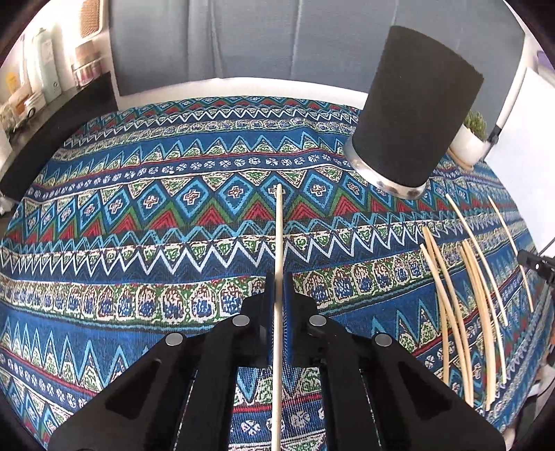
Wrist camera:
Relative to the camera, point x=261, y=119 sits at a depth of 10.0 inches.
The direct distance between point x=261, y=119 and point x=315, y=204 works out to 6.0 inches.
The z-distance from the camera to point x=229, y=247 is 5.7 inches.
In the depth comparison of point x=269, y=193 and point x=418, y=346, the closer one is point x=418, y=346.
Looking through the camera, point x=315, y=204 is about 7.0 inches away.
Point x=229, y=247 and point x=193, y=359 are 3.5 inches apart.
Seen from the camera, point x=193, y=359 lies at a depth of 2.5 inches.
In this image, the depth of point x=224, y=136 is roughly 8.8 inches.
